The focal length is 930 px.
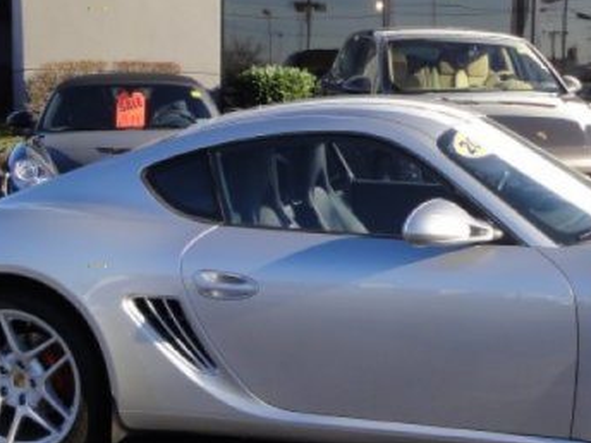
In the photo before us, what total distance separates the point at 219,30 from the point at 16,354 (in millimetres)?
10637

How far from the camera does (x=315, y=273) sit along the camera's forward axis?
10.0 feet

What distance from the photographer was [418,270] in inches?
116

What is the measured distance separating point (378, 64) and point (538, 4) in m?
7.52

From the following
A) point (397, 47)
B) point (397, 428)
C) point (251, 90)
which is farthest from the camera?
point (251, 90)

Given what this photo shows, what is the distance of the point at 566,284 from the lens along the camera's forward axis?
9.22ft

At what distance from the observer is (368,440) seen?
3085 mm

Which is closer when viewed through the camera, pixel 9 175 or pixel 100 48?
pixel 9 175

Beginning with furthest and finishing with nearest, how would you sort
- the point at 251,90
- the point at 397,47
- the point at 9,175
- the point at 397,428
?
the point at 251,90, the point at 397,47, the point at 9,175, the point at 397,428

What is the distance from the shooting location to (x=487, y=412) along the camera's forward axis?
9.56ft

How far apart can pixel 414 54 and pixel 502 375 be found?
5347 mm

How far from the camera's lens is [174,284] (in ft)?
10.6

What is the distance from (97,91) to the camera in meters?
7.71

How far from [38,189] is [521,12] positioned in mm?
12003

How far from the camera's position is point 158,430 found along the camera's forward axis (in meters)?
3.41

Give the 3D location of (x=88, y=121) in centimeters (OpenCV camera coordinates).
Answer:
(-158, -79, 750)

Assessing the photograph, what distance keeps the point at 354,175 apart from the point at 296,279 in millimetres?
439

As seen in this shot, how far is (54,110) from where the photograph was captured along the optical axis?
764 centimetres

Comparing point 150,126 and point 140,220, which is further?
point 150,126

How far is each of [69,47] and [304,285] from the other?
11.1 meters

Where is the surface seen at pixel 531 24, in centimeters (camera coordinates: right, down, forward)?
(374, -313, 1433)

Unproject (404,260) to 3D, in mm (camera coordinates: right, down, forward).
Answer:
(353, 124, 2993)

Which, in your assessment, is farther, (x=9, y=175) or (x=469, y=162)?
(x=9, y=175)
